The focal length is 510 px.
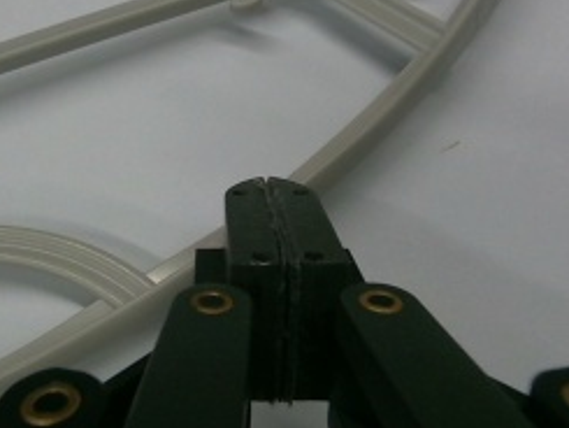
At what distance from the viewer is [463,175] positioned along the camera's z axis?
13.3cm

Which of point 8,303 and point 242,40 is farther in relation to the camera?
point 242,40

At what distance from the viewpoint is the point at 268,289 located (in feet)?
0.247

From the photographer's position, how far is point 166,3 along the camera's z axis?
0.160 m

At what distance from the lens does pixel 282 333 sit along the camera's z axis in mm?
76

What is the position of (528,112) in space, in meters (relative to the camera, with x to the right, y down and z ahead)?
(0.065, -0.027, 0.142)

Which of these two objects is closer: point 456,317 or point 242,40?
point 456,317

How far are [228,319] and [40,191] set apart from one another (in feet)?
0.302

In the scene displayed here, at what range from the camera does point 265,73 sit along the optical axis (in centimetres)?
15.2

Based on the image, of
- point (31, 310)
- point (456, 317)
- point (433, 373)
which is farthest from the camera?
point (456, 317)

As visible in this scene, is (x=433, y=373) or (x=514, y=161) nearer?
(x=433, y=373)

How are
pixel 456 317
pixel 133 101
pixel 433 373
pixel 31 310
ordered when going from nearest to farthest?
pixel 433 373, pixel 31 310, pixel 456 317, pixel 133 101

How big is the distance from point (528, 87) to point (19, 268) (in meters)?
0.139

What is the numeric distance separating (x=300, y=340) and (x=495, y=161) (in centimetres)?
8.4

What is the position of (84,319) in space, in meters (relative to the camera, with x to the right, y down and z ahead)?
(-0.037, 0.019, 0.090)

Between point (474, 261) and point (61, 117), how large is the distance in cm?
12.0

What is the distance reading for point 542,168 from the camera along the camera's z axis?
13.3cm

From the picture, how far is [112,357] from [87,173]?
0.201 ft

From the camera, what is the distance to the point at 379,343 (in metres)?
0.064

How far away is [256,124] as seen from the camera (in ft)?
0.466

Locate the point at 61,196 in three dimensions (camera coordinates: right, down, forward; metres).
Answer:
(-0.061, -0.005, 0.131)

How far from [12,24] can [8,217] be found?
8.1cm

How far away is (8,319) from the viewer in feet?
0.309
